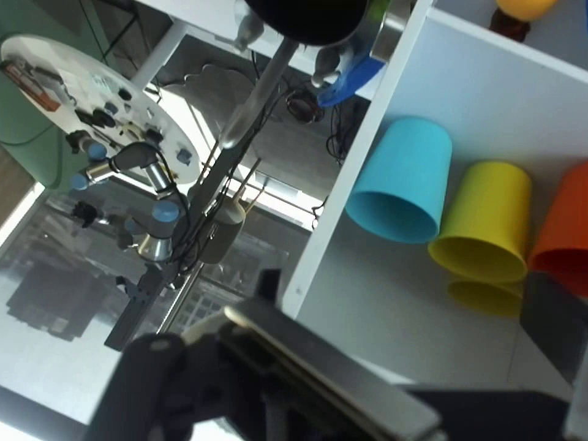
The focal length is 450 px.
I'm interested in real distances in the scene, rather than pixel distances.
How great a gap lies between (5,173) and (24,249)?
62.9 cm

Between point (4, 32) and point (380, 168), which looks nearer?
point (380, 168)

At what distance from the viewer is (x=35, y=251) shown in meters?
3.58

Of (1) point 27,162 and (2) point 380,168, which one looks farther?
(1) point 27,162

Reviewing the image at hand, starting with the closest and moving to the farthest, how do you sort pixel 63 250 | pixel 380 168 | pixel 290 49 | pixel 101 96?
pixel 380 168
pixel 290 49
pixel 101 96
pixel 63 250

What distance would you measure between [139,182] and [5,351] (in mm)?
1556

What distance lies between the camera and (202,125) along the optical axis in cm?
350.0

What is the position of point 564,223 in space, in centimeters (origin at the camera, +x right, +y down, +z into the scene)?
(18.8, 0.2, 30.2)

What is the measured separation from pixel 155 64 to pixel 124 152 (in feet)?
3.45

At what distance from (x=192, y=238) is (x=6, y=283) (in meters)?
2.35

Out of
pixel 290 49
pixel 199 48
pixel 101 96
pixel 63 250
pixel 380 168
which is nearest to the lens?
pixel 380 168

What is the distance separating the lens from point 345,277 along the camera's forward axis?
457 mm

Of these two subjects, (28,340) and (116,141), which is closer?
(116,141)

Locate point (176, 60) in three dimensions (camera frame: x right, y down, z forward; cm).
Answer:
(-74.7, -102.6, 293.0)

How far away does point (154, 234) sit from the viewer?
1690mm

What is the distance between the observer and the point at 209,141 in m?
3.62

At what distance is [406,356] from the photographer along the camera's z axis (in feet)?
1.43

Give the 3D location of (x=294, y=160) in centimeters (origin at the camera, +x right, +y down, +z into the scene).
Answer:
(0.5, -45.1, 336.1)

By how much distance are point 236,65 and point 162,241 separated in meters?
1.46

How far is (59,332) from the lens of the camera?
11.049ft

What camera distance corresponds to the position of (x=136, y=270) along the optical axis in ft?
11.81

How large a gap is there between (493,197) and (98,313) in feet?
11.69

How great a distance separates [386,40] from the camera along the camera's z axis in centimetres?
32.3
